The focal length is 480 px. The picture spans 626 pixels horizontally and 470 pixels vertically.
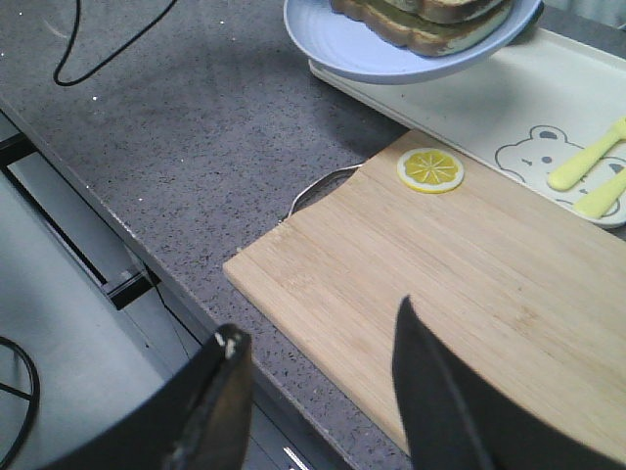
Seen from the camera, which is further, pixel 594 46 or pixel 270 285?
pixel 594 46

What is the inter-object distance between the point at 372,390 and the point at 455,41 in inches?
10.60

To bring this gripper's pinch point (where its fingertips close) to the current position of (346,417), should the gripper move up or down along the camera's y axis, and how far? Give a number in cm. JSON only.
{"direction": "down", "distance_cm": 9.1}

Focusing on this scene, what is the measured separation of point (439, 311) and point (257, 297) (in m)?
0.129

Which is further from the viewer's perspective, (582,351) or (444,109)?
(444,109)

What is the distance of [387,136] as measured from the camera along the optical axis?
49.2 cm

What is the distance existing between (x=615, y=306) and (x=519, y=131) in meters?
0.213

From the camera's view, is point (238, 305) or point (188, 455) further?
point (238, 305)

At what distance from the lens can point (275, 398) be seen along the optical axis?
0.333m

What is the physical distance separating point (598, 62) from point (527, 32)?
0.301 feet

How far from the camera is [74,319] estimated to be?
4.501 feet

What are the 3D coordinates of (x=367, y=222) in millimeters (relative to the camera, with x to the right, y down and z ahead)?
(47, -1, 394)

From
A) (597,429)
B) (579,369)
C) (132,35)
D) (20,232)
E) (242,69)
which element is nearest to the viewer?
(597,429)

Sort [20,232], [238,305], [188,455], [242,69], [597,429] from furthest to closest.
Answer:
[20,232], [242,69], [238,305], [597,429], [188,455]

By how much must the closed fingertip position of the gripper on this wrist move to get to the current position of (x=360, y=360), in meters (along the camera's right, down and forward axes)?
(0.030, 0.057, 0.198)

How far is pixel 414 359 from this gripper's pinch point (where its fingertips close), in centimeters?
2.9

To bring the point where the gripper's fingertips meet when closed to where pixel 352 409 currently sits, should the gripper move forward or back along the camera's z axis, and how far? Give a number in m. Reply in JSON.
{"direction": "forward", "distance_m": 0.194}

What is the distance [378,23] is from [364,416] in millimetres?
319

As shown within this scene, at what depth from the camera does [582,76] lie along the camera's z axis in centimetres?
55.2

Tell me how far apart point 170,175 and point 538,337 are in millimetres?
338

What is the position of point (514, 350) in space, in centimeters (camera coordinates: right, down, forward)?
(13.3, 8.2, 31.7)

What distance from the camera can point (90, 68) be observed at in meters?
0.589

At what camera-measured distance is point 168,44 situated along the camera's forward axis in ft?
2.053

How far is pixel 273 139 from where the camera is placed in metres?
0.494

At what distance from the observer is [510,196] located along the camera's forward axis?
1.346ft

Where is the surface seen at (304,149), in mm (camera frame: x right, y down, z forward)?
(-5, -75, 482)

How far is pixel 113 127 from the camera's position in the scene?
0.511 meters
